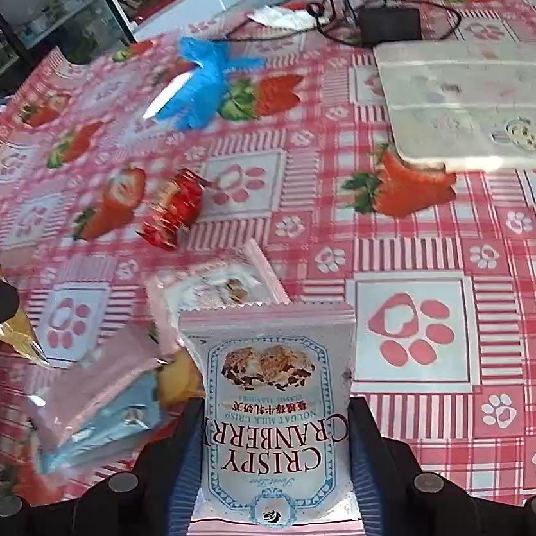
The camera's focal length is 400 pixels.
After applying np.flipud to the image, which would appear higher, the red candy packet at pixel (173,208) or the pink-and-blue packet at pixel (99,413)? -> the pink-and-blue packet
If air were blown at the red candy packet at pixel (173,208) from the photo's middle outward, which way would the red candy packet at pixel (173,208) be pushed, left or right? -> left
Looking at this photo's reflection in a mirror, which side of the picture is the red candy packet at pixel (173,208) on, right or left? -> right
